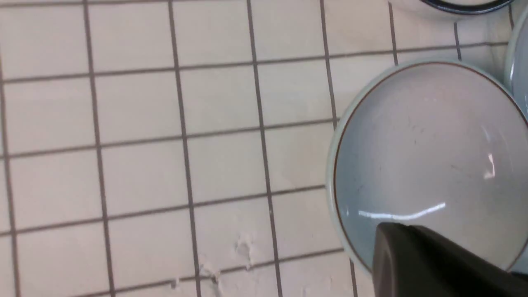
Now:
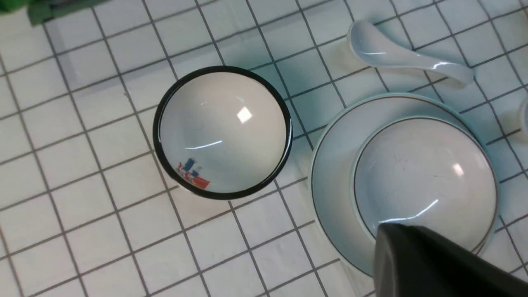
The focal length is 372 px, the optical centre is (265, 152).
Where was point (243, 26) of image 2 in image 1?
out of view
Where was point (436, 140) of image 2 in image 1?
out of view
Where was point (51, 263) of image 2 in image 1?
[141, 40]
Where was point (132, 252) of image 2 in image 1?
[254, 64]
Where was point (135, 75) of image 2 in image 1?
out of view
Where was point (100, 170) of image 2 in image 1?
out of view
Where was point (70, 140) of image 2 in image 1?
out of view
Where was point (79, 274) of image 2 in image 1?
[177, 68]
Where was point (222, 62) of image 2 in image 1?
out of view
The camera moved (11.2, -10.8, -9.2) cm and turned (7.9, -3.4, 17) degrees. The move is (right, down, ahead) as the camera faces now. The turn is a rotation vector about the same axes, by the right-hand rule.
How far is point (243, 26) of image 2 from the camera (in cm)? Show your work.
Same point in image 1: out of view, so can't triangulate
Estimated depth: about 37.1 cm
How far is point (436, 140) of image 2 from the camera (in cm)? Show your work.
Same point in image 1: out of view, so can't triangulate
Estimated depth: about 34.1 cm
